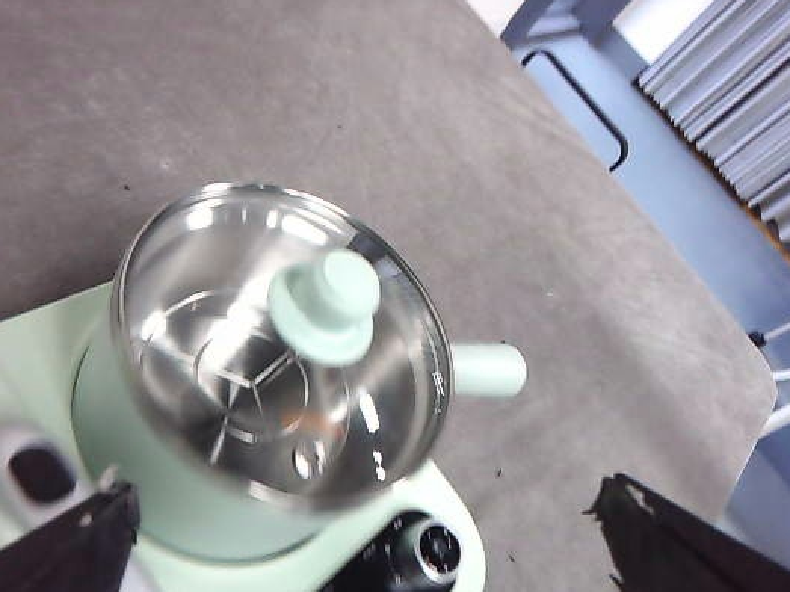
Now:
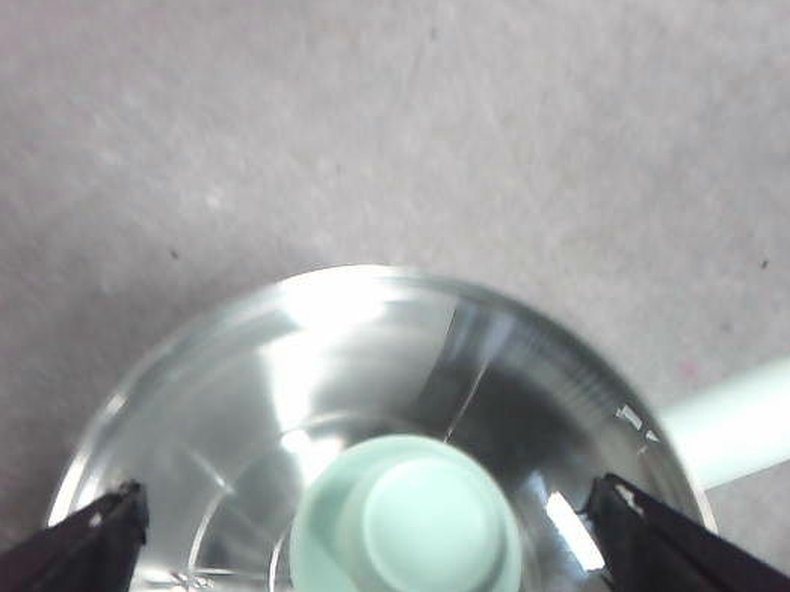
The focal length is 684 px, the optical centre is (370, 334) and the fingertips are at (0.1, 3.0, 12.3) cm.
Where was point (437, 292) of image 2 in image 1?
[350, 225]
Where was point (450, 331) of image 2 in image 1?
[351, 250]
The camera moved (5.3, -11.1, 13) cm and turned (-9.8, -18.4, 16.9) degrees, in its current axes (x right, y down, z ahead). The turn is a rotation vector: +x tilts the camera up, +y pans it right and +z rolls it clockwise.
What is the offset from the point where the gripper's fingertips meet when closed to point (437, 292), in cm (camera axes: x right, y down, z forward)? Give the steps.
In image 1: (350, 225)
Lens distortion: small
With the camera's turn undone = (350, 225) rotated by (9.8, 18.4, -16.9) degrees = (524, 72)
Disparity in y = 72 - 292 = -220 px
Pixels from centre = 72 - 334 = -262 px
Depth = (focal length * move down - pixels from centre * move ahead) / disparity = (684 * (-11.1) - (-262) * 13) / (-220) = (-7592.4 - (-3406)) / (-220) = -4186.4 / (-220) = 19.0 cm
Right of the camera = (x - centre x) * depth / focal length = (437 - 370) * 19.0 / 684 = 1.9 cm
Down from the camera = (y - centre y) * depth / focal length = (292 - 334) * 19.0 / 684 = -1.2 cm
Offset = (right, down, depth) - fingertips = (1.9, -1.2, 19.0) - (0.1, 3.0, 12.3) = (1.8, -4.2, 6.7) cm
Between the fingers? no
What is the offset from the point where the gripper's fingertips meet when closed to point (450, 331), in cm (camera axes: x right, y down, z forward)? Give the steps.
In image 1: (351, 250)
Lens distortion: small
With the camera's turn undone = (351, 250) rotated by (9.8, 18.4, -16.9) degrees = (533, 99)
Disparity in y = 99 - 331 = -232 px
Pixels from centre = 99 - 334 = -235 px
Depth = (focal length * move down - pixels from centre * move ahead) / disparity = (684 * (-11.1) - (-235) * 13) / (-232) = (-7592.4 - (-3055)) / (-232) = -4537.4 / (-232) = 19.6 cm
Right of the camera = (x - centre x) * depth / focal length = (450 - 370) * 19.6 / 684 = 2.3 cm
Down from the camera = (y - centre y) * depth / focal length = (331 - 334) * 19.6 / 684 = -0.1 cm
Offset = (right, down, depth) - fingertips = (2.3, -0.1, 19.6) - (0.1, 3.0, 12.3) = (2.2, -3.1, 7.3) cm
Between the fingers? no
